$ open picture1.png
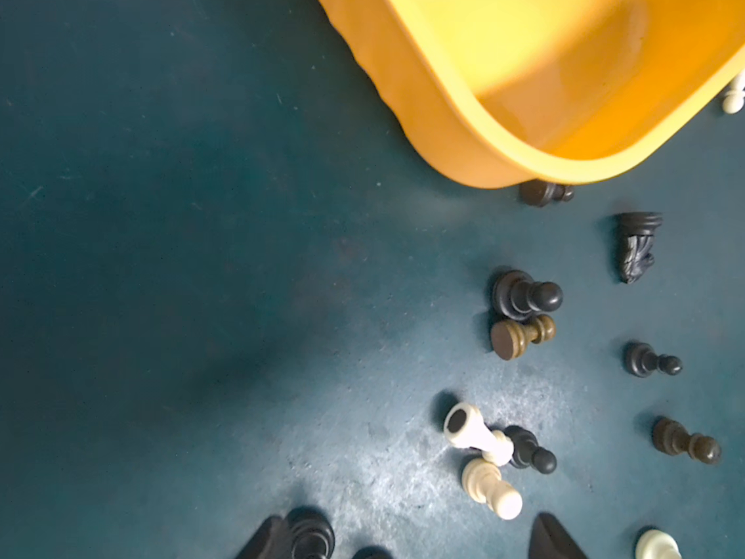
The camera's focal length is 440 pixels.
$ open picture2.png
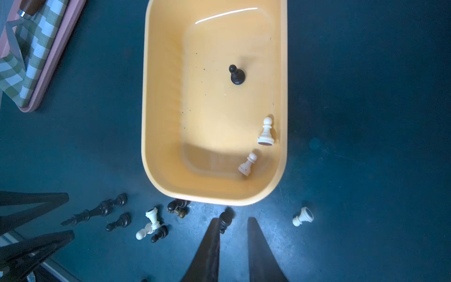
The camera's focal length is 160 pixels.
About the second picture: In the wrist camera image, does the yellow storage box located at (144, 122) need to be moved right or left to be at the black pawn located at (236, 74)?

right

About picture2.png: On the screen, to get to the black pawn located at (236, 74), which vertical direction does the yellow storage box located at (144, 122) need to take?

up

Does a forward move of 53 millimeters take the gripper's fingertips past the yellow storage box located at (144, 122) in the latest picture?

no

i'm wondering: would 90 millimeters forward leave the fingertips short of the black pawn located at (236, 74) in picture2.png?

yes

